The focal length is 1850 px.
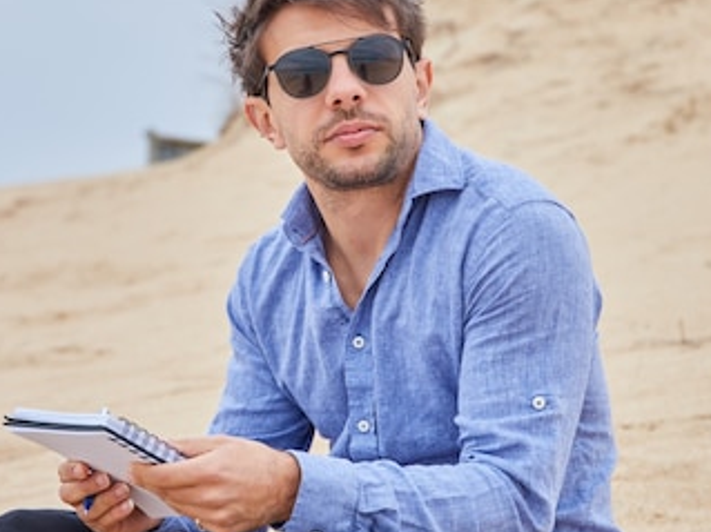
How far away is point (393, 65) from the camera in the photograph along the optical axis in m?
3.00

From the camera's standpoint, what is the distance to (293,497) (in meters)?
2.65

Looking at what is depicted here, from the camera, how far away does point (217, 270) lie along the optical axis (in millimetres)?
9524

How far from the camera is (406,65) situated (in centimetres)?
304

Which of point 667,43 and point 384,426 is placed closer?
point 384,426

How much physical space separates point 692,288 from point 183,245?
159 inches

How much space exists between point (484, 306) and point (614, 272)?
511cm

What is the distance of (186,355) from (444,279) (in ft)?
15.4

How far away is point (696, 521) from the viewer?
436 centimetres

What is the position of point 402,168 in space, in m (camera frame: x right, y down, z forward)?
(0.08, -0.16, 2.97)

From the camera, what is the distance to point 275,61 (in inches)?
122

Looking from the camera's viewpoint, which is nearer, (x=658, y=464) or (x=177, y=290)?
(x=658, y=464)

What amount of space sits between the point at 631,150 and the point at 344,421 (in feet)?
23.7

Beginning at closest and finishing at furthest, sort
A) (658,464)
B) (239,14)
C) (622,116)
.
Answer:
1. (239,14)
2. (658,464)
3. (622,116)

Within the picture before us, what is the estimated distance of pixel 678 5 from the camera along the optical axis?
1215 centimetres

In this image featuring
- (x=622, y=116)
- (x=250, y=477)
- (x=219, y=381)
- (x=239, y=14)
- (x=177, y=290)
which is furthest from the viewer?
(x=622, y=116)

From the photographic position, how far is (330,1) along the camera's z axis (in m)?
3.03

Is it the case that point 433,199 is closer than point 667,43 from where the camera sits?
Yes

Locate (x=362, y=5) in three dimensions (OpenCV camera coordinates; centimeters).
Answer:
(1, -43, 303)

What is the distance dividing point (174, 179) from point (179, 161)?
95 centimetres

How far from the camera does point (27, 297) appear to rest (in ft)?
31.5

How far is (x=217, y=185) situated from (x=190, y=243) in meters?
1.73

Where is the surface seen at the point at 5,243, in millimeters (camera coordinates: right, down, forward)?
(-2216, -141, 11685)
